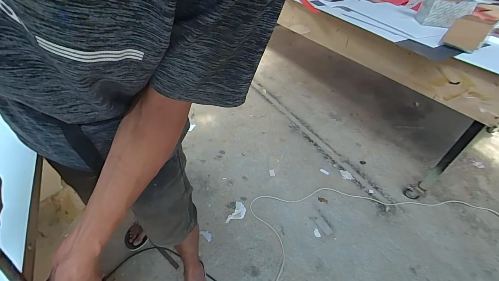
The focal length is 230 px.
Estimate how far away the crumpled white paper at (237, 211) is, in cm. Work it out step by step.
Edges: (239, 201), (227, 223)
Actual span ≈ 13.3 cm
Span in the image = √((239 − 227)² + (223 − 201)²) = 25 px
Distance = focal length × actual span / span in the image = 230 × 13.3 / 25 = 122.4 cm
